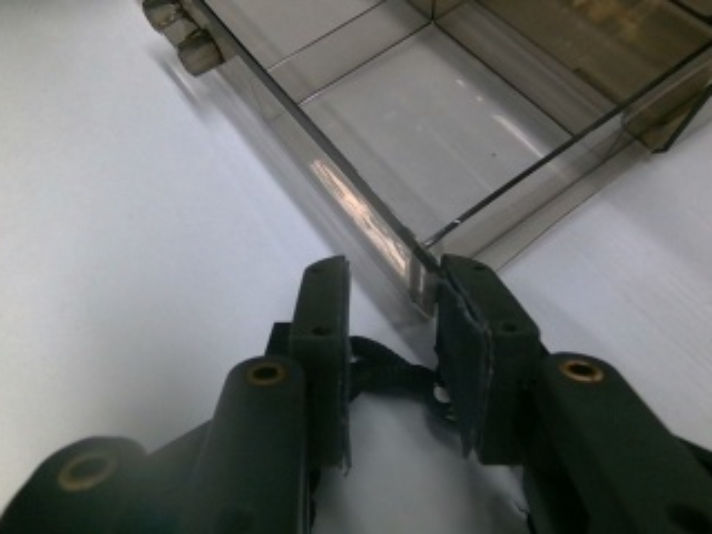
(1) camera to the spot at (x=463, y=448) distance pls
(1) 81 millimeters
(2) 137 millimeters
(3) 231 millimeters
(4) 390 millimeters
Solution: (1) 81 millimeters
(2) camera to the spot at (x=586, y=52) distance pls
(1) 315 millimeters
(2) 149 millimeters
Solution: (2) 149 millimeters
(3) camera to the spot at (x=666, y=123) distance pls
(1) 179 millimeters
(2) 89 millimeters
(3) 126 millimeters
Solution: (3) 126 millimeters
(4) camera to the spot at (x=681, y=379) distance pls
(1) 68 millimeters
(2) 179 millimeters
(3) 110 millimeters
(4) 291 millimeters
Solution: (3) 110 millimeters
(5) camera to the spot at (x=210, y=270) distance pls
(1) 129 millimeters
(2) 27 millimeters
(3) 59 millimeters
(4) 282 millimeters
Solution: (1) 129 millimeters
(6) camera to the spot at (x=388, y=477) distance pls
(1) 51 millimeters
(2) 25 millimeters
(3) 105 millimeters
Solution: (3) 105 millimeters
